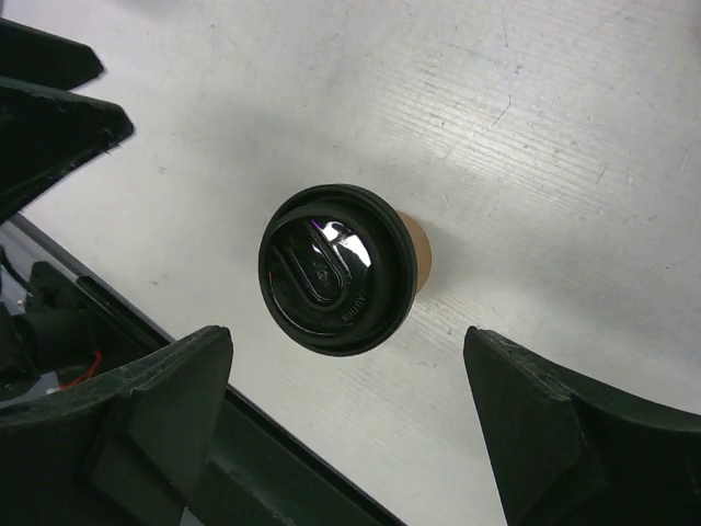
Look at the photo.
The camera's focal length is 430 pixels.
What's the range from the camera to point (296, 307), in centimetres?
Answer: 22.0 centimetres.
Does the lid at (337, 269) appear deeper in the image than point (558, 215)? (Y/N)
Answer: N.
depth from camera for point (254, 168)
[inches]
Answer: 13.7 inches.
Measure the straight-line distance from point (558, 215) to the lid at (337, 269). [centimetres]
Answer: 14.5 centimetres.
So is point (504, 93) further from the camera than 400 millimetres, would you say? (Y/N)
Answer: N.
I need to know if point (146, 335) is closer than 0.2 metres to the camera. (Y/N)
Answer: N.
